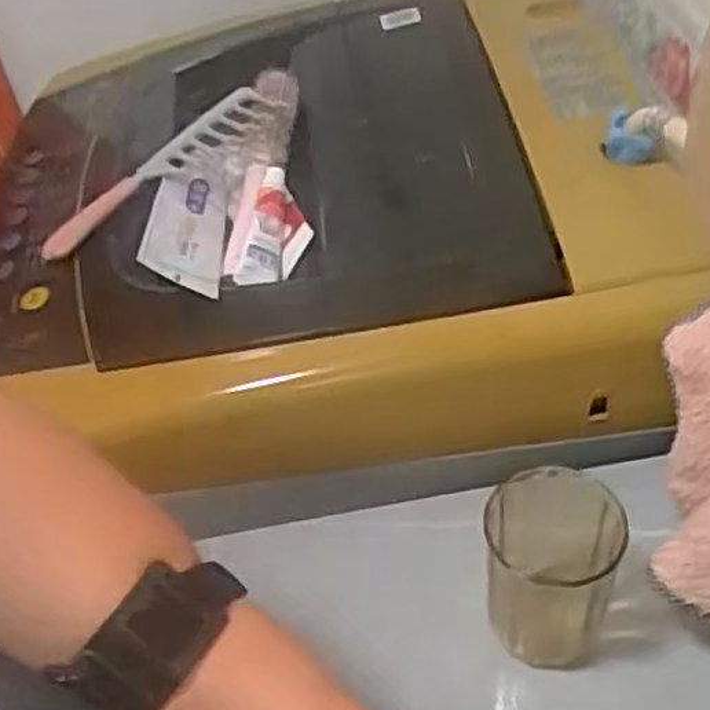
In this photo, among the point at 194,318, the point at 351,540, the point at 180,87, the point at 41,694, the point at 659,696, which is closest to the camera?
the point at 41,694

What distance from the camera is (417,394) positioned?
22.99 inches

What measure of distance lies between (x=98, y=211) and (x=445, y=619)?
387mm

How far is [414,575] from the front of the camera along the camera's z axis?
551 millimetres

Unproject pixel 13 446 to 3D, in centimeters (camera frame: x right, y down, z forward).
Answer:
(-12.8, 3.4, 33.5)

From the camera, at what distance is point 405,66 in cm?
83.5

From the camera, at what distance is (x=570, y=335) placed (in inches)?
22.35

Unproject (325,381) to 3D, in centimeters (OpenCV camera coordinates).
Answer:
(-1.9, 1.7, 57.4)

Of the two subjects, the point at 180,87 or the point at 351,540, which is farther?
the point at 180,87

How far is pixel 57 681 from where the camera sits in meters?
0.315

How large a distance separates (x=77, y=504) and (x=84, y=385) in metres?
0.257

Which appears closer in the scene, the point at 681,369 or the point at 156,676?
the point at 156,676

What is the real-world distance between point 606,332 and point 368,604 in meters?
0.226

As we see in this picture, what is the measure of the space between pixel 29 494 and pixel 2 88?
37.73 inches

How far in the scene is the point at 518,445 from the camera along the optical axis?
614 mm

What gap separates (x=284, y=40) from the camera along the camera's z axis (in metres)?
0.858

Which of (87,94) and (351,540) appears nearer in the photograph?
(351,540)

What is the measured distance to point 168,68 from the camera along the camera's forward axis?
846 millimetres

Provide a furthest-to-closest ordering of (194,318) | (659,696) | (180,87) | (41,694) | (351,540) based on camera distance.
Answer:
(180,87)
(194,318)
(351,540)
(659,696)
(41,694)

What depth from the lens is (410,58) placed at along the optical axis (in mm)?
827

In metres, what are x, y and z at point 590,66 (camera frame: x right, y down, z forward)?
(0.194, -0.237, 0.734)

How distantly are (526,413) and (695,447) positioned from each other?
13.8cm

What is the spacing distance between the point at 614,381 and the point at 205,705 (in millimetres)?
352
